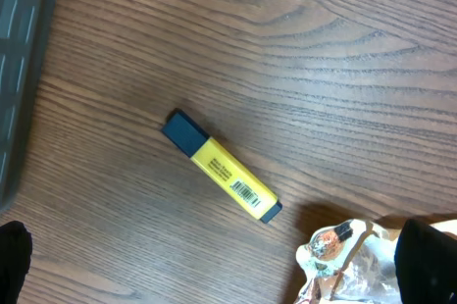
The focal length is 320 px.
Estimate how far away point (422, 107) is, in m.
0.248
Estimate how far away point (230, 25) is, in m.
0.253
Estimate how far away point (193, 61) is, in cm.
26.0
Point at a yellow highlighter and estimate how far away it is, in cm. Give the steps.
Location: (192, 140)
Edge pixels: (169, 119), (274, 215)
Span in the image = √((274 − 169)² + (215 − 119)²) = 142 px
Actual span ≈ 11.4 cm
Distance from the camera = focal length × actual span / span in the image = 320 × 11.4 / 142 = 25.7 cm
